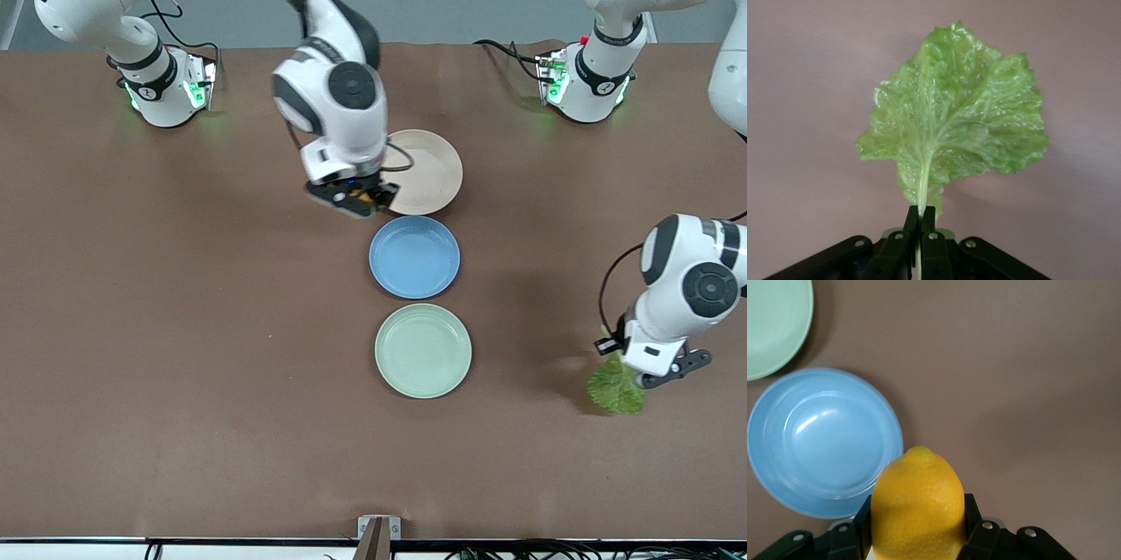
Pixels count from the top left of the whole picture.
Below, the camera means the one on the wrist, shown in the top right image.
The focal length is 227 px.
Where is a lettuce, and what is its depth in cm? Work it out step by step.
Pixel: (952, 119)
Endpoints: (898, 182), (1026, 56)
Span in pixels = √((1026 - 898)² + (182 - 56)²) = 180 px
True span ≈ 11.8 cm
Distance from the camera = focal length · true span / span in pixels = 227 · 11.8 / 180 = 14.9 cm
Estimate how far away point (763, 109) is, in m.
0.228
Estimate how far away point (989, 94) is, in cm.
14.1
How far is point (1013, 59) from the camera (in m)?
0.139
